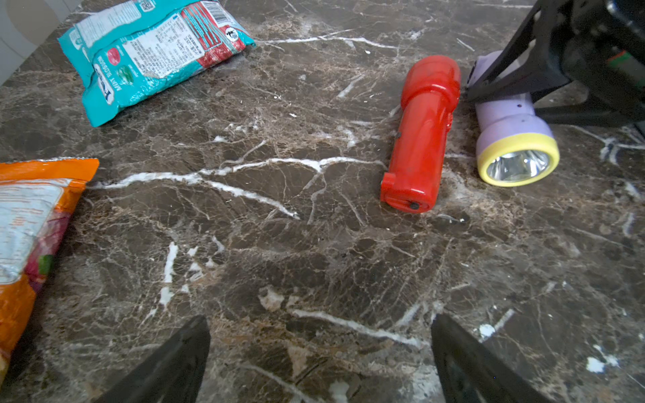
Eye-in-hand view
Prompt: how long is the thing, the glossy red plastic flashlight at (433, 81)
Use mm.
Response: 124

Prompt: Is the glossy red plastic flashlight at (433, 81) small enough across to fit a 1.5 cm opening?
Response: no

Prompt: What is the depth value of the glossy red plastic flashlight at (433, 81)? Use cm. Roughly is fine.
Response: 18

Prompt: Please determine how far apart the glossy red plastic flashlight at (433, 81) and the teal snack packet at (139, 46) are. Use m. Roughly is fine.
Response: 0.26

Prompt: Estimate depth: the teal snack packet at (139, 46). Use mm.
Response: 212

